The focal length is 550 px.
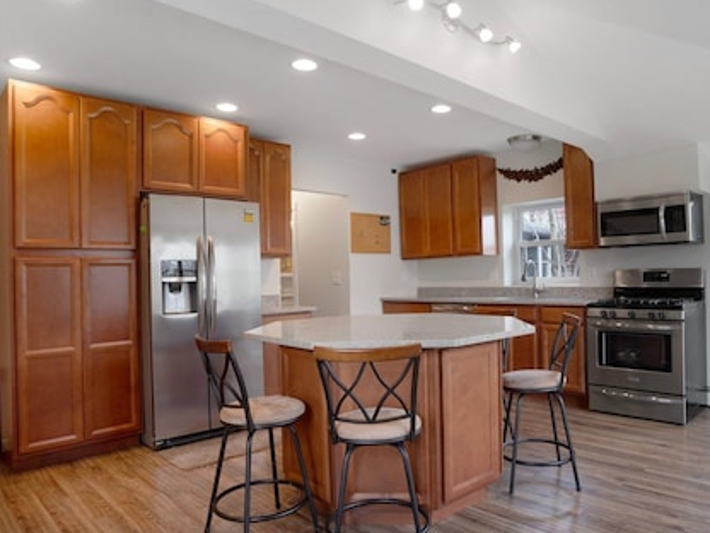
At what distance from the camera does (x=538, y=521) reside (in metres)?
2.37

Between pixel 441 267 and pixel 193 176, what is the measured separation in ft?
9.90

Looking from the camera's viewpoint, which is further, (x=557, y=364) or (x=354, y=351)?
(x=557, y=364)

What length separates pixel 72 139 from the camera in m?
3.64

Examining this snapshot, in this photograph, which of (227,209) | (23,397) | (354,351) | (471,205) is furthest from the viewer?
(471,205)

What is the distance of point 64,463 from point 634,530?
328 cm

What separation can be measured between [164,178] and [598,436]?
3.46m

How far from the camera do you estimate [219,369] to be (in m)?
3.98

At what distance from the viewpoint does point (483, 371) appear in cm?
260

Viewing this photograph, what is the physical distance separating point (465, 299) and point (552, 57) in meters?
2.59

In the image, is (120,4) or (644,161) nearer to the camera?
(120,4)

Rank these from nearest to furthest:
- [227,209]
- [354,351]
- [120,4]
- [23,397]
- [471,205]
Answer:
[354,351]
[120,4]
[23,397]
[227,209]
[471,205]

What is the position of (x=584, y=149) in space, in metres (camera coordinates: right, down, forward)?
(1.91, -0.97, 4.38)

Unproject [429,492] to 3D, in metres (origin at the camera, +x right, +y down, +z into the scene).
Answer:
(0.33, 1.00, 2.39)

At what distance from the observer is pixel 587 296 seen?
489 cm

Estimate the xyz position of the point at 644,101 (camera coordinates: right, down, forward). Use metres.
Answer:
(2.02, -1.15, 3.65)

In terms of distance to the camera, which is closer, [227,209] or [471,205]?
[227,209]

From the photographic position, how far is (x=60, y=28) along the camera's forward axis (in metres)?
2.86

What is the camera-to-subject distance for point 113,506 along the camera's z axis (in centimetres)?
285

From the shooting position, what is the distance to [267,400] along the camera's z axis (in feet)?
8.55

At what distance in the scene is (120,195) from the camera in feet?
12.5

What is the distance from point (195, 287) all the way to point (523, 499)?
8.38ft

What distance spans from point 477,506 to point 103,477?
2.15m
